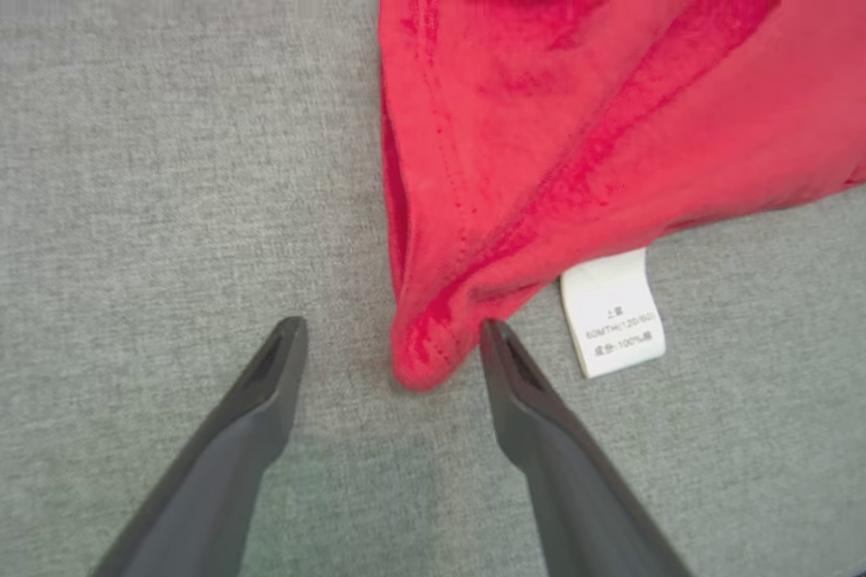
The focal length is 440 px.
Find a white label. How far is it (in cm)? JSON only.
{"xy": [609, 303], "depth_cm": 11.9}
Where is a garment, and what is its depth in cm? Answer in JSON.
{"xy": [605, 122], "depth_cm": 13.1}
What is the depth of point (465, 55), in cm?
12.5
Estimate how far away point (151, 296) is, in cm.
10.1
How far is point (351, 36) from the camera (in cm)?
12.6
